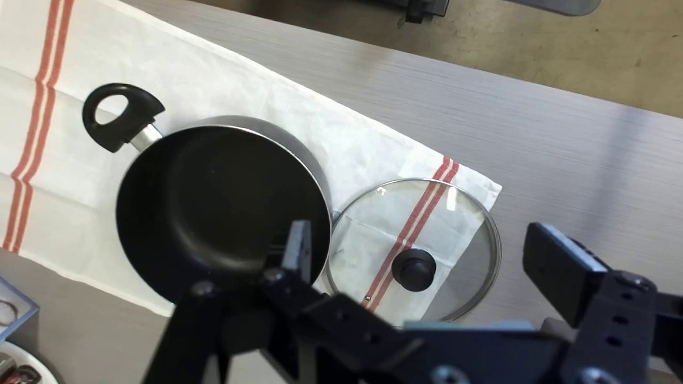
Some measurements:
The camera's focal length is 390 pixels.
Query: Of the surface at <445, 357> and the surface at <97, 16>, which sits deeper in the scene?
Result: the surface at <97, 16>
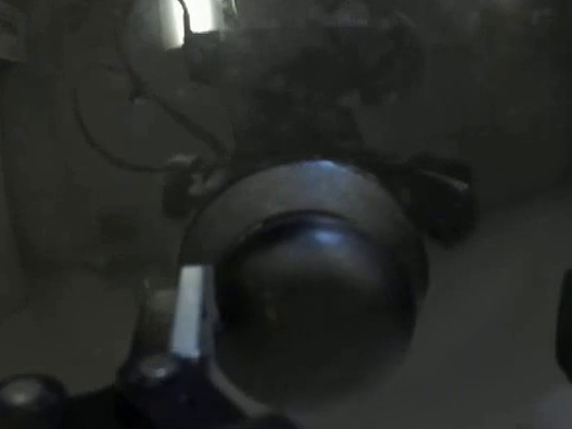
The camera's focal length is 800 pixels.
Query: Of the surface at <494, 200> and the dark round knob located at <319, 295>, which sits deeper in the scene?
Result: the surface at <494, 200>
